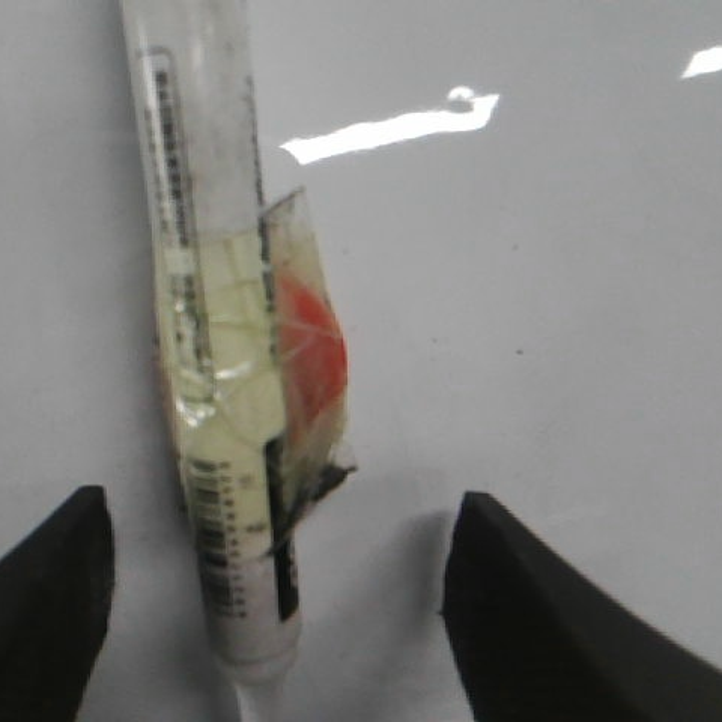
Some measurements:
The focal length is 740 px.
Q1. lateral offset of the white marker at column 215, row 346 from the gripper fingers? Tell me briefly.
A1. 0.009 m left, roughly.

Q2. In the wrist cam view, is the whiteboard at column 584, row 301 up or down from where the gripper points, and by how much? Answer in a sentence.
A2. The whiteboard at column 584, row 301 is 0.032 m up.

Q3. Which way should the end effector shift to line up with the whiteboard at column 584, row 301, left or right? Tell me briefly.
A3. My answer: right.

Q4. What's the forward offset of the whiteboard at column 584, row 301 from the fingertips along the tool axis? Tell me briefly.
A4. Approx. 0.022 m.

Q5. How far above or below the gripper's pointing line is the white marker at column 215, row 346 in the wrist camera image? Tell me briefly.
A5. Approximately 0.036 m up.

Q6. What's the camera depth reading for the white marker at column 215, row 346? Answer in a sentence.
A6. The camera is 0.097 m from the white marker at column 215, row 346.

